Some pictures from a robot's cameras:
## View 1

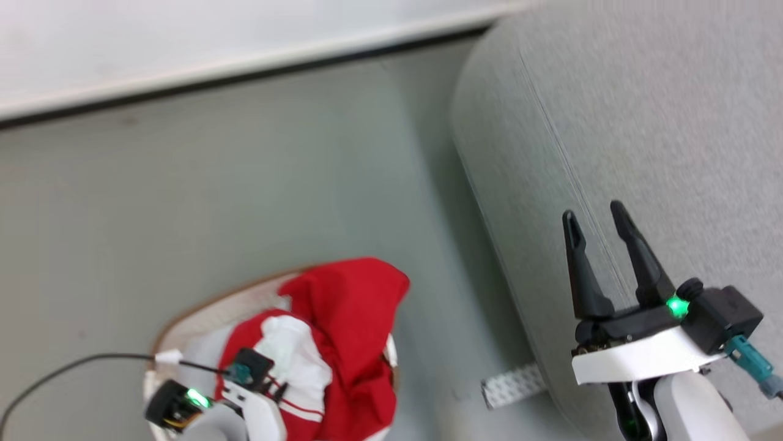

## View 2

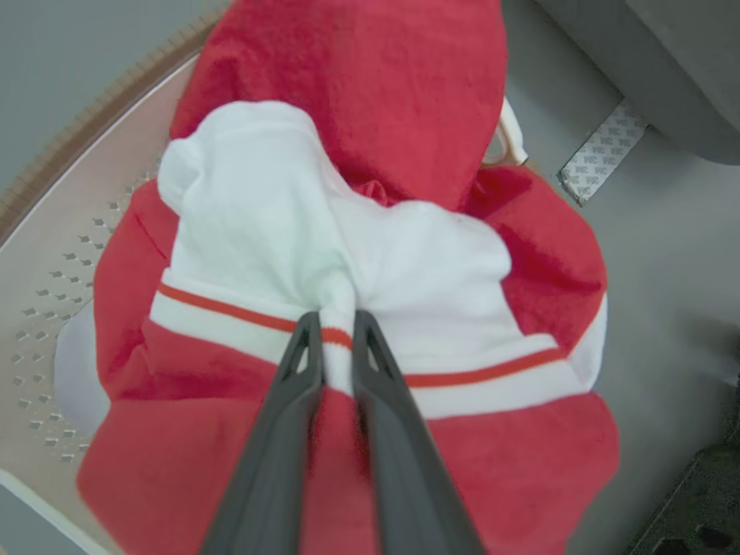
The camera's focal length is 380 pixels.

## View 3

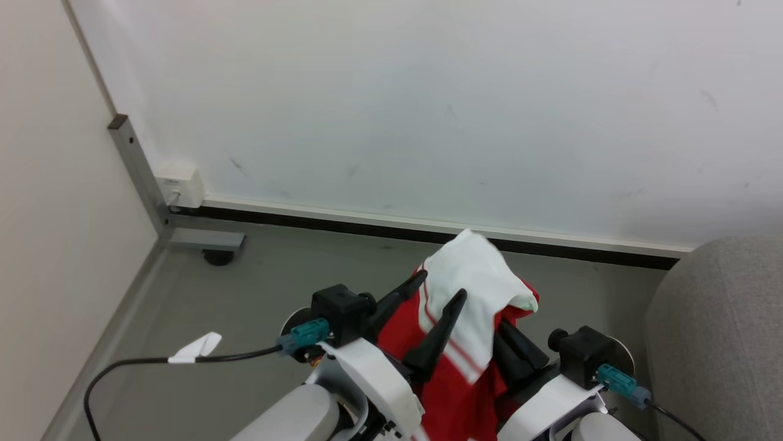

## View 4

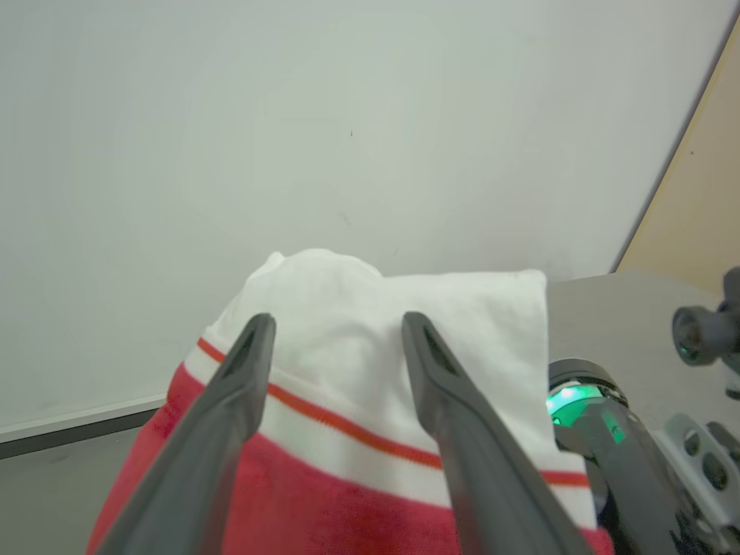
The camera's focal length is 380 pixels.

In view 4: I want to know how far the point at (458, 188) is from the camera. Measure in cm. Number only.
95.9
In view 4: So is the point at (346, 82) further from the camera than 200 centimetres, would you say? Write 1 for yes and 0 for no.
0
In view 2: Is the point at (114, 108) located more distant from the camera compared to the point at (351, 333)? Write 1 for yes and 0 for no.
1
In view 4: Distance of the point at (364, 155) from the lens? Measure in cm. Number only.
76.3
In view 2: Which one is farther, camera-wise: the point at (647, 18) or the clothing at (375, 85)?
point at (647, 18)
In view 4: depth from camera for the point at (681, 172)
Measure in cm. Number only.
138.2
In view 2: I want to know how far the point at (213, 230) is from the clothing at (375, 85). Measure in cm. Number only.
11.2
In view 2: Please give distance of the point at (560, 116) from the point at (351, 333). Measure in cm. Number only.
41.5
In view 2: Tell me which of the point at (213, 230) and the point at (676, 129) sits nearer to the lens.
point at (213, 230)
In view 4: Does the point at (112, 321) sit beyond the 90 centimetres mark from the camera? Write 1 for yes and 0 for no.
0
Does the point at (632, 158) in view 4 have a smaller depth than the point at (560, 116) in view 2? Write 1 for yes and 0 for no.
0
